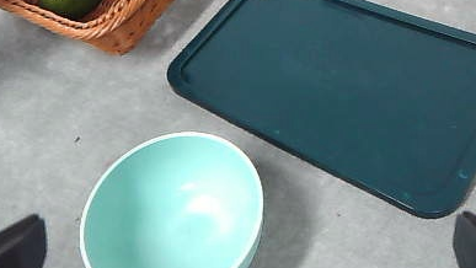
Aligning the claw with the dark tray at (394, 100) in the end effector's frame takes 112 millimeters to the right and 85 millimeters down.
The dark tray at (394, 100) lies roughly 328 millimeters from the fingertips.
